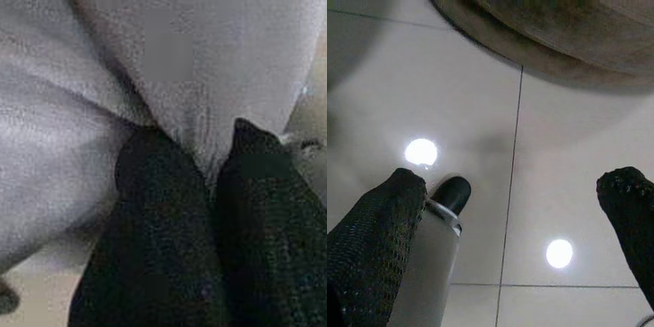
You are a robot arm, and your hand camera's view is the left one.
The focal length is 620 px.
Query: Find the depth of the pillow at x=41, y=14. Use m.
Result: About 0.089 m.
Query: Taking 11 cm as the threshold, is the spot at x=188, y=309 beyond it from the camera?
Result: No.
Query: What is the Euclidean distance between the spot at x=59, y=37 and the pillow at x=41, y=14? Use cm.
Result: About 0.4 cm.
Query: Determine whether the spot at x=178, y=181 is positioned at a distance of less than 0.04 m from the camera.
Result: No.
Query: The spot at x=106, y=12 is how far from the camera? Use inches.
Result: About 3.5 in.
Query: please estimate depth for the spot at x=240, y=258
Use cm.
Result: About 7.1 cm.
